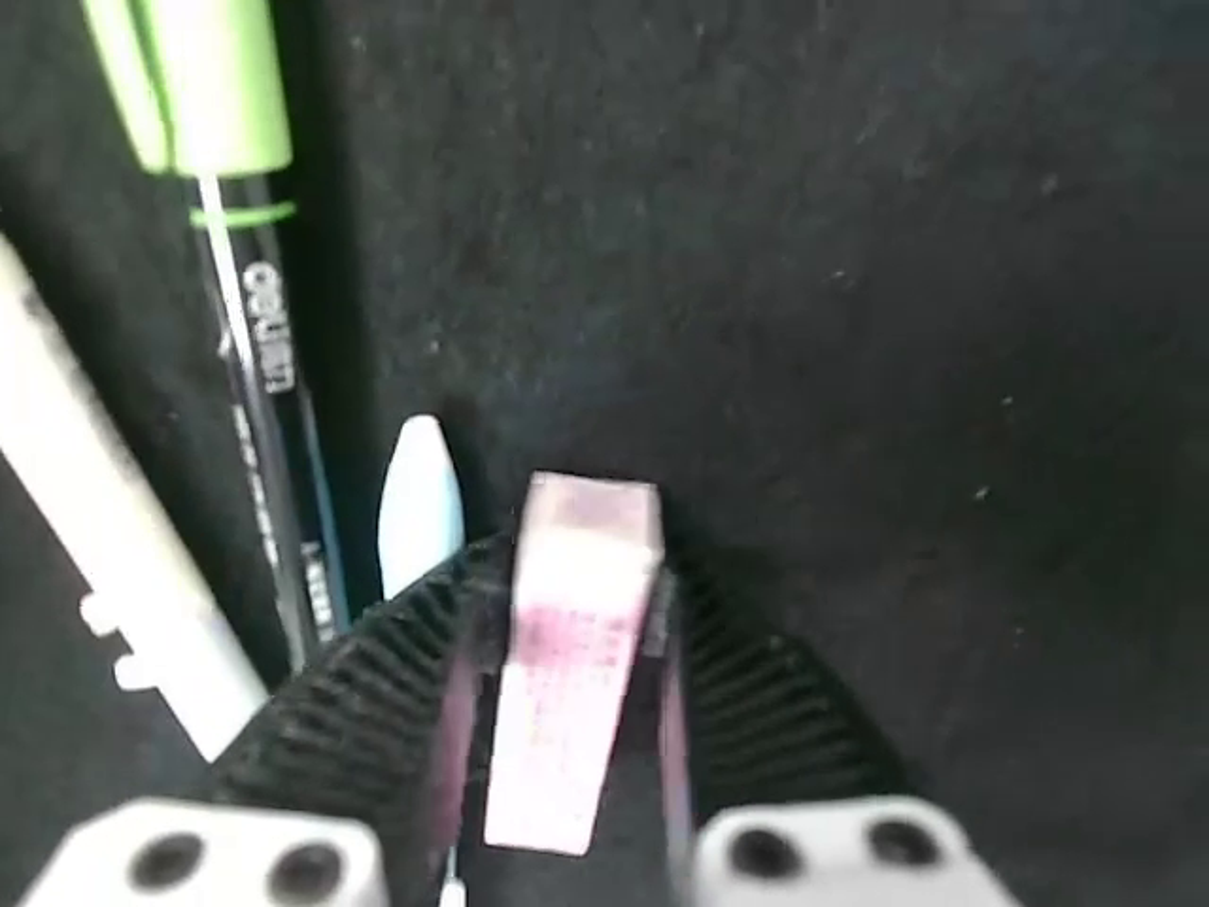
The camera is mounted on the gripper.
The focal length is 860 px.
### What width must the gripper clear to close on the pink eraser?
0.7 inches

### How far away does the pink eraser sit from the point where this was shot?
5.0 inches

